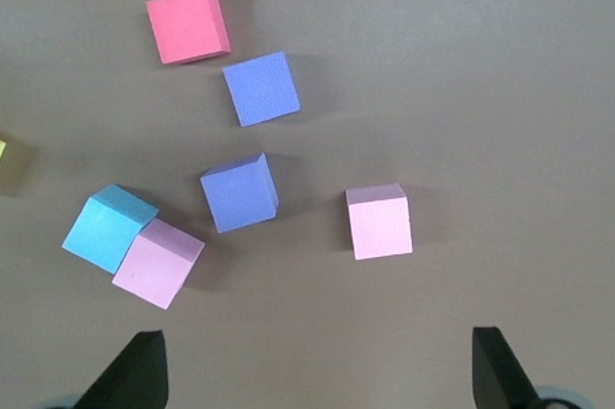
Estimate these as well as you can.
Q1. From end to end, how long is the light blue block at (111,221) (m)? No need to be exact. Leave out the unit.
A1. 0.08

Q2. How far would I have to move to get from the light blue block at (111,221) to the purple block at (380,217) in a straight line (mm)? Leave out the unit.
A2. 272

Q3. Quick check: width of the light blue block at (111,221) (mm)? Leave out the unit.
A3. 57

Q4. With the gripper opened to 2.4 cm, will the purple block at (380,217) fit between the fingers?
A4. no

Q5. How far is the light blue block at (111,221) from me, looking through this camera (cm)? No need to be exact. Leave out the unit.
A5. 52

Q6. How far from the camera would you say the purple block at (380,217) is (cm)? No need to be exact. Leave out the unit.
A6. 53

